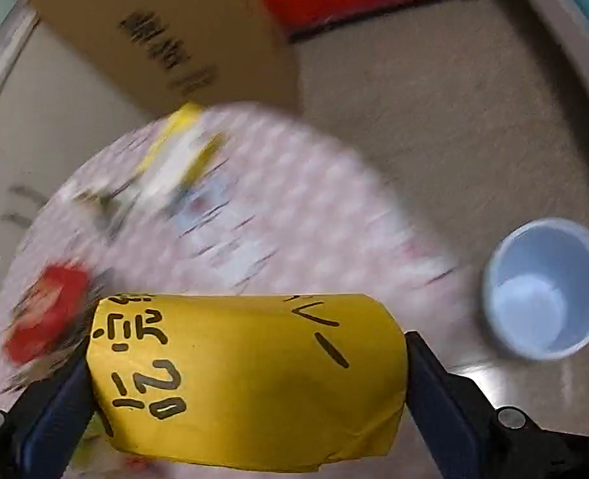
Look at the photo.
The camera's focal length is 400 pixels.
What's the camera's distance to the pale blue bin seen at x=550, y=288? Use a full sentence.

In this image, the depth of the pale blue bin seen at x=550, y=288 is roughly 76.7 cm.

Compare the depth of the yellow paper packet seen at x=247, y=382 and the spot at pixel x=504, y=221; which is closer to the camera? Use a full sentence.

Comparing how far the yellow paper packet seen at x=247, y=382 and the spot at pixel x=504, y=221 are from the camera, the nearer is the yellow paper packet seen at x=247, y=382.

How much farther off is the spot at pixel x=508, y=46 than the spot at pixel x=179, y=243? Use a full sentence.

Relative to the spot at pixel x=179, y=243, the spot at pixel x=508, y=46 is further back by 71.2 cm.

